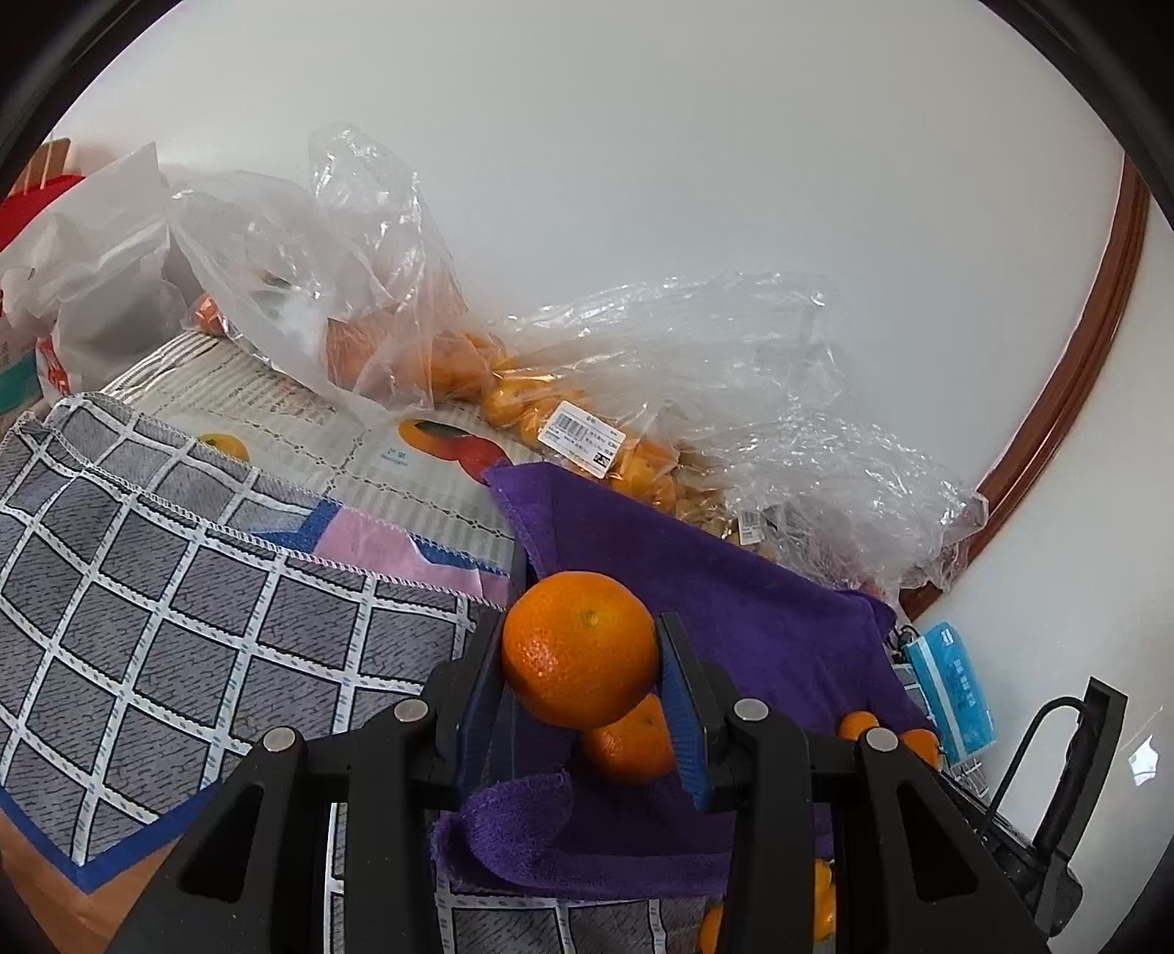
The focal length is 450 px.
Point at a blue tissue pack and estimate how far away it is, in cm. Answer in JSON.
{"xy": [939, 660], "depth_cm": 34.7}
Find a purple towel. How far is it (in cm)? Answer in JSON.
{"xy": [797, 643], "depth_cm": 30.8}
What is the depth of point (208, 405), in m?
0.188
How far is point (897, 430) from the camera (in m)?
0.449
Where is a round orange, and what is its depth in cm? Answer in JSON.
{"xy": [580, 657], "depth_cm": 9.6}
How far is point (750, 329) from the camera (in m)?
0.314
